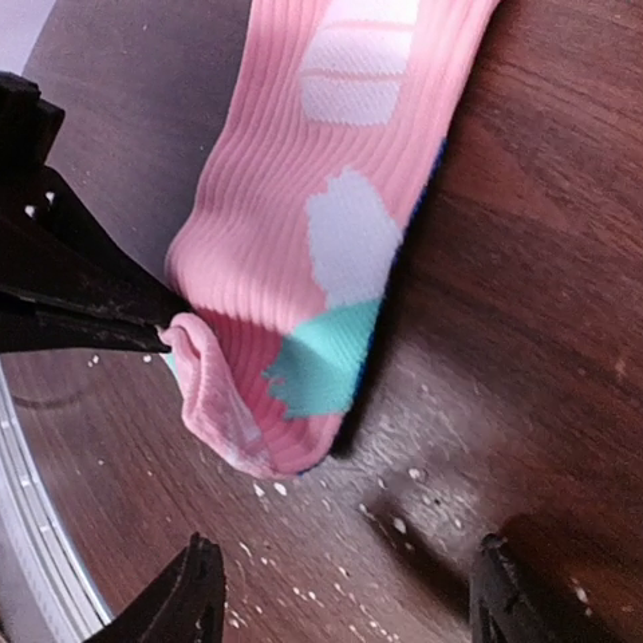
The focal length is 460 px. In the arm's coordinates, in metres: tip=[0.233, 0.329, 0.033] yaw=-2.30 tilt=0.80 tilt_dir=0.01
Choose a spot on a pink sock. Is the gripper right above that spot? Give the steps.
Pink sock: pixel (350, 86)
Going straight down, the gripper lands at: (390, 536)
Error right in the image ~ -0.002 m
Error up in the image ~ 0.122 m
Image right, in the arm's axes = (cos(yaw), sin(yaw)) = (cos(-2.30), sin(-2.30)) = (-0.666, -0.746)
Image up, in the arm's axes = (-sin(yaw), cos(yaw)) = (0.746, -0.666)
Move = error right * image right + error up * image up = -0.002 * (-0.666, -0.746) + 0.122 * (0.746, -0.666) = (0.092, -0.080) m
Target = tip + move = (0.233, 0.329) + (0.092, -0.080) = (0.325, 0.249) m
Length of the move = sqrt(0.092**2 + (-0.080)**2) = 0.122 m
Lined up (within 0.02 m)? 0.122 >= 0.02, so no
